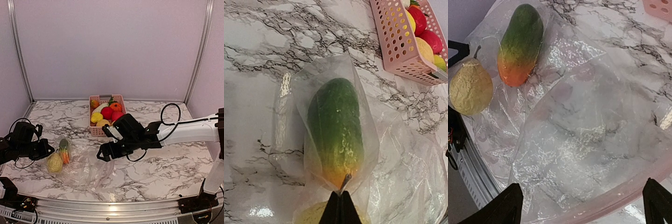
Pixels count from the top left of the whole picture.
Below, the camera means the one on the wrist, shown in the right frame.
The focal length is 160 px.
**Question:** How should I move — left/right, up/down — so the gripper aims at the yellow pear at (470,89) (centimetres)? Reply in plain English.
**Answer:** It needs 15.8 centimeters to the left and 3.0 centimeters up.

**Question:** What's the approach distance from the fingertips to the yellow pear at (470,89) (centimetres)? Reply in plain English.
**Answer:** About 12.4 centimeters along the axis.

